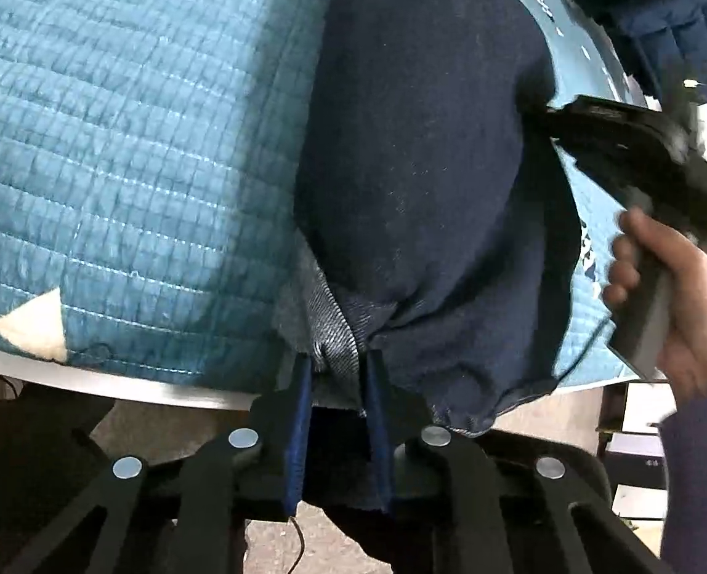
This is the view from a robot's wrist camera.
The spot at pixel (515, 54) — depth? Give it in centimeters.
That's 18.7 centimeters.
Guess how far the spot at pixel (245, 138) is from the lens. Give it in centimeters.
Its depth is about 17.5 centimeters.
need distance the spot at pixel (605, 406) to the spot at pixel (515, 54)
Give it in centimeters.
About 291.9 centimeters apart.
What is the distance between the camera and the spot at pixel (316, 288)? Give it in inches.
That's 5.7 inches.
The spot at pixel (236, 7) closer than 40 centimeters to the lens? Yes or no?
Yes.
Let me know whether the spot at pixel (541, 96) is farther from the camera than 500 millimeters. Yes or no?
No.
